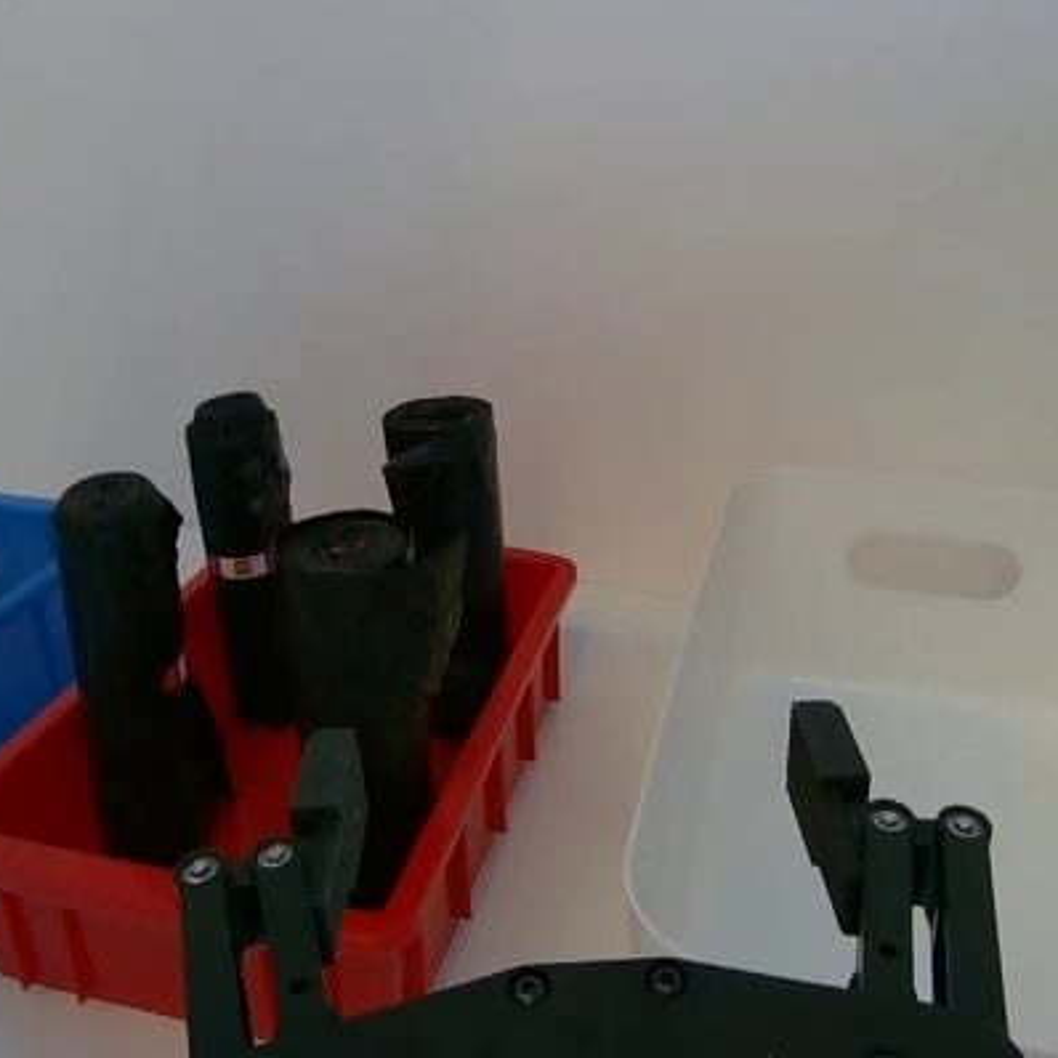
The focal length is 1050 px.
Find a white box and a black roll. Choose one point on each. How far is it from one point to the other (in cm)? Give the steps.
White box: at (1038, 660), depth: about 49.0 cm
Black roll: at (158, 753), depth: about 39.5 cm
Difference across the image: about 37.8 cm
Depth difference = 49.0 - 39.5 = 9.5 cm
Distance = sqrt(difference across the image^2 + depth difference^2) = sqrt(37.8^2 + 9.5^2) = 39.0 cm
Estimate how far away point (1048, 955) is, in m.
0.373
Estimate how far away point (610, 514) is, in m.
0.612
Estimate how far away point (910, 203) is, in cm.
49.7
